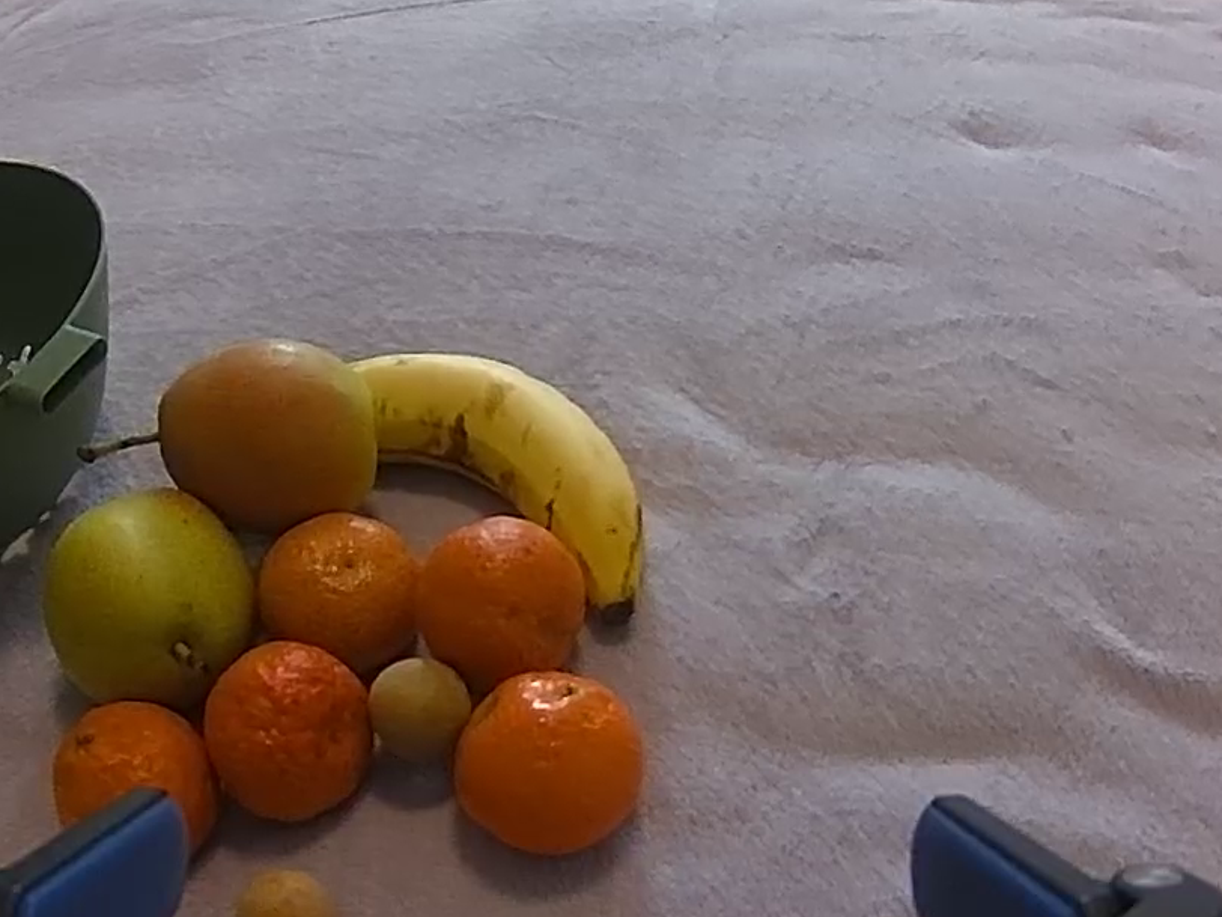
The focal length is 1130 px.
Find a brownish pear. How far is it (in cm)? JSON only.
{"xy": [265, 432], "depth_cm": 31.8}
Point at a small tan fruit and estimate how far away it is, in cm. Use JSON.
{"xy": [420, 709], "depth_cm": 28.7}
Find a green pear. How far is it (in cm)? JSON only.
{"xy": [148, 595], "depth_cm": 29.0}
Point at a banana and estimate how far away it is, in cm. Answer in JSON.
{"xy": [522, 440], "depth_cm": 34.7}
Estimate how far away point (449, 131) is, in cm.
55.1
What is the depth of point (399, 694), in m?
0.289
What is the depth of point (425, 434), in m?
0.367
